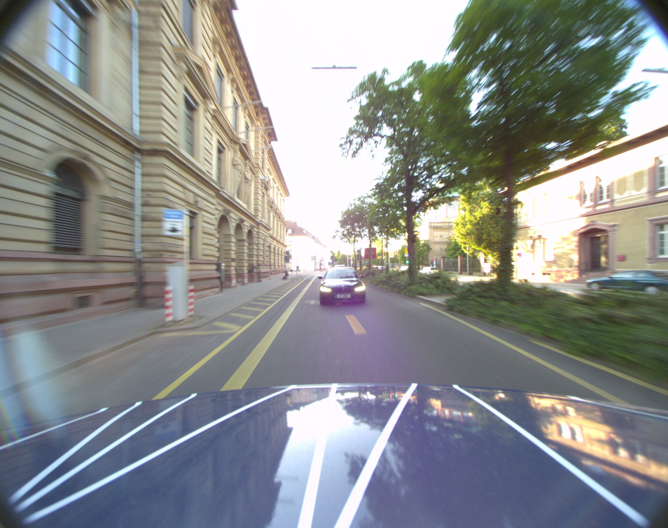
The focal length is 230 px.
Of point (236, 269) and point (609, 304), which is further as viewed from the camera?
point (236, 269)

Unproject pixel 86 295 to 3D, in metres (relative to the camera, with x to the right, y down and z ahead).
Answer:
(-6.85, 0.78, 6.45)

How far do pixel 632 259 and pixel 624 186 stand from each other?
5.37 metres

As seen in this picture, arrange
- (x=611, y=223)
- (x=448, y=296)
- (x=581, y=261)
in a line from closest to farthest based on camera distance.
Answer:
1. (x=448, y=296)
2. (x=611, y=223)
3. (x=581, y=261)

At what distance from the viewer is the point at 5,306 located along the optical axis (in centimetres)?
480

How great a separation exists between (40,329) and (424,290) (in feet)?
40.7

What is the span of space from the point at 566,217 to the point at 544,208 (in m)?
2.46

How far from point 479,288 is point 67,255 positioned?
12.2 meters

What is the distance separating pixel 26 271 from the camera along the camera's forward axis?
16.9ft

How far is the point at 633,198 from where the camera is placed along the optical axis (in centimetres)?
1666

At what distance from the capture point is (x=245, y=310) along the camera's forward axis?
940cm

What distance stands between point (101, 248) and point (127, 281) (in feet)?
4.16

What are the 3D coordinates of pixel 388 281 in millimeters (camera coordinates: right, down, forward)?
(3515, 993, 15391)

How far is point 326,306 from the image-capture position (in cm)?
952

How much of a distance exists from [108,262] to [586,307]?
41.1 ft

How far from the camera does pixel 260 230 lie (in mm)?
22109

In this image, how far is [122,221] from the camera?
7.73m

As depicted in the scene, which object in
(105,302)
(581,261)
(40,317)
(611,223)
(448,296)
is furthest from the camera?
(581,261)

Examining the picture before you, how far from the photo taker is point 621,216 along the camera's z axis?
682 inches

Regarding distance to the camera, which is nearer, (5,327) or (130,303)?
(5,327)

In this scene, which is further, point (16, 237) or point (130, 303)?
point (130, 303)

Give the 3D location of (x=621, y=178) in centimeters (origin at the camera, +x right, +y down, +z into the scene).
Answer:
(2113, -653, 1733)

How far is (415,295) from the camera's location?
10388 millimetres
